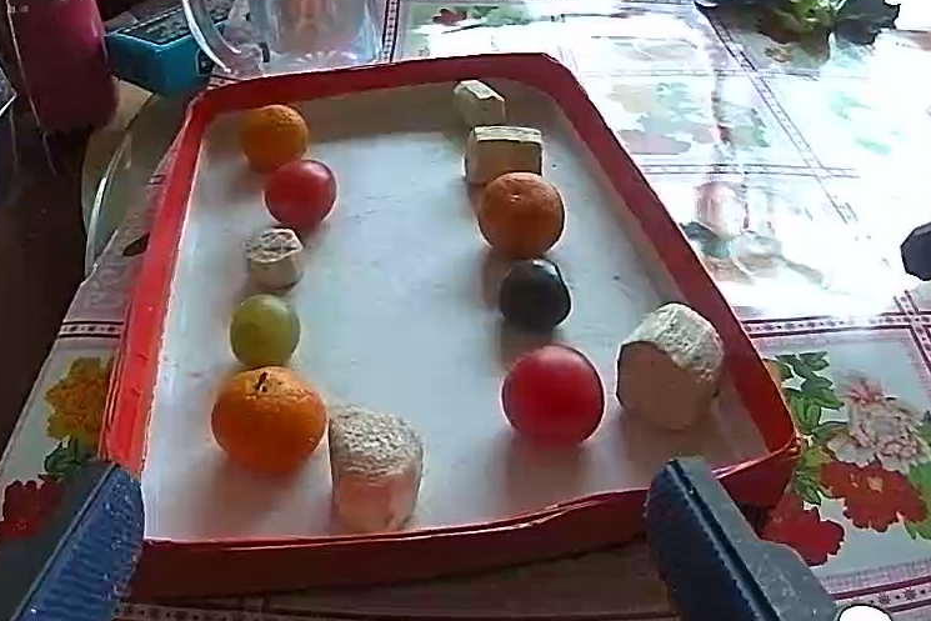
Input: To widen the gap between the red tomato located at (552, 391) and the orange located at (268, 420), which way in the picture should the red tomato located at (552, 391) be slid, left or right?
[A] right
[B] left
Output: A
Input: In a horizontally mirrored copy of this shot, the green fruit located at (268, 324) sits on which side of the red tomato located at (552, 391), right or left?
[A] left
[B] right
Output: B
